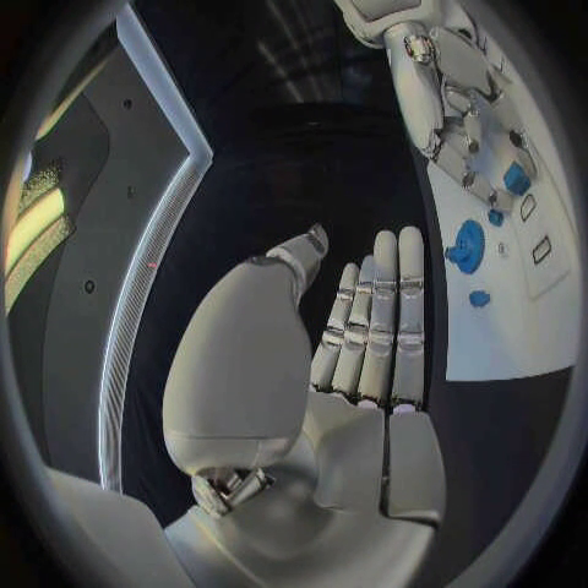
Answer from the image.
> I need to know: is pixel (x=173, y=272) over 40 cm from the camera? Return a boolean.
true
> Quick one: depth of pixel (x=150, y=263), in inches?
approximately 38.2 in
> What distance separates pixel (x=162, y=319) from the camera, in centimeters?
approximately 87.1 cm
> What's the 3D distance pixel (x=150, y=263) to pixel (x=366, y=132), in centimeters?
approximately 181.8 cm
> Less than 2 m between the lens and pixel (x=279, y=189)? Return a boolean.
true
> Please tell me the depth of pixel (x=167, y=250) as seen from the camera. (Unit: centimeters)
approximately 110.5 cm
